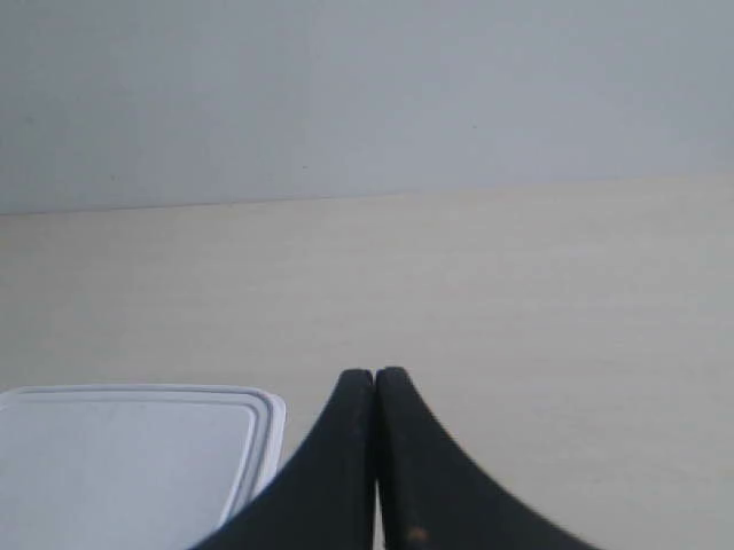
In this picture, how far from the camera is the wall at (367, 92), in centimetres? 65.4 cm
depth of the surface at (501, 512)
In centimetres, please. 6.7 cm
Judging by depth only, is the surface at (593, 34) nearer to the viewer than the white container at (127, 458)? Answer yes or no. no
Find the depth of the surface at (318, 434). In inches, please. 3.5 in
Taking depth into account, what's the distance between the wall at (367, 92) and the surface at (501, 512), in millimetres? 626 mm
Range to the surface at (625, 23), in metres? 0.600 m
